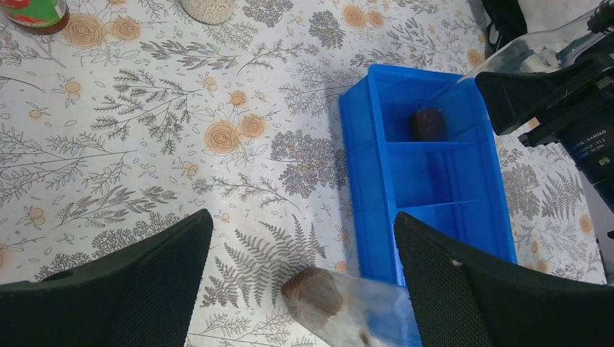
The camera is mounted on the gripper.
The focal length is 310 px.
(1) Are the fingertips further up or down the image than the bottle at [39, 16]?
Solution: Down.
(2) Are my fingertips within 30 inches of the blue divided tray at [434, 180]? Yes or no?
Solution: Yes.
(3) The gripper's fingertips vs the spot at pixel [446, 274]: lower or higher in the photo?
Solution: Higher.
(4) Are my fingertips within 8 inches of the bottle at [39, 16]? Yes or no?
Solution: No.
